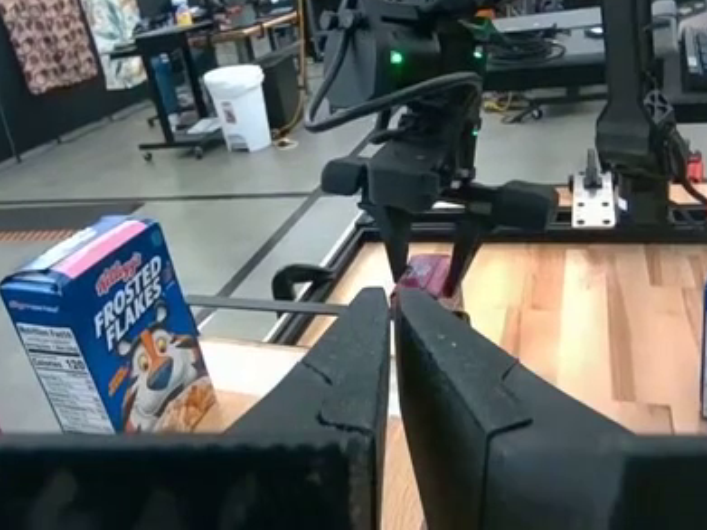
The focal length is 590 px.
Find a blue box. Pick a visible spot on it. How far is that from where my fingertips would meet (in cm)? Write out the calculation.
Where the fingertips would meet: pixel (392, 312), depth ≈ 11.0 cm
Blue box: pixel (93, 301), depth ≈ 27.0 cm
Forward = object depth - fingertip depth = 27.0 - 11.0 = 16.0 cm
Right of the fingertips ≈ -12.3 cm
Down from the fingertips ≈ 2.3 cm
Straight-line distance = sqrt(forward^2 + right^2 + down^2) = sqrt(16.0^2 + (-12.3)^2 + 2.3^2) = 20.3 cm
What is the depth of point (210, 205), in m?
3.58
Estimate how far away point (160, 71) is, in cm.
458.5
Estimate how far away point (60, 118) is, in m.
5.42
